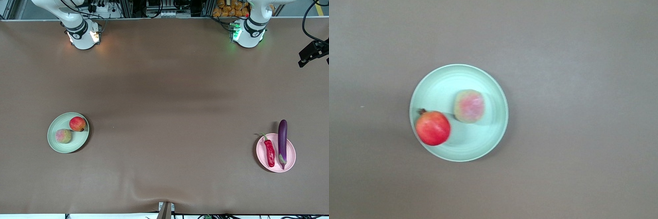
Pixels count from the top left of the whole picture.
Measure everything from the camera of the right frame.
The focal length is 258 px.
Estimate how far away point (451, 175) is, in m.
0.65
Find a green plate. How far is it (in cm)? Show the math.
Position in the image: (471, 145)
Endpoints: (409, 112), (508, 112)
Apparent size = 508 - 409 = 99 px
True size: about 23.1 cm
Distance from the camera = focal length * true size / apparent size = 258 * 23.1 / 99 = 60.2 cm
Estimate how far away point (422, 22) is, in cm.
57.6
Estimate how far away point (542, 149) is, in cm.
63.1
